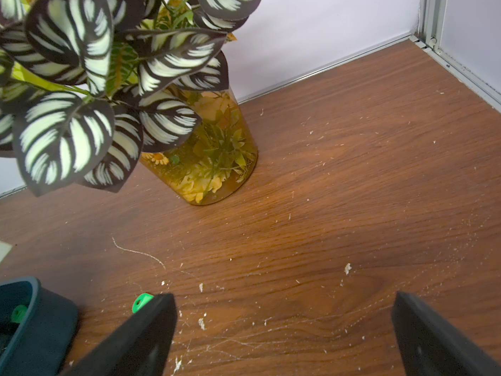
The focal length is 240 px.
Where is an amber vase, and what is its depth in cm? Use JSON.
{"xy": [208, 166], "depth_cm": 31.7}
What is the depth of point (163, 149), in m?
0.201
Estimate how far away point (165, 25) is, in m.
0.174
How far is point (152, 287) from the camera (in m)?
0.303
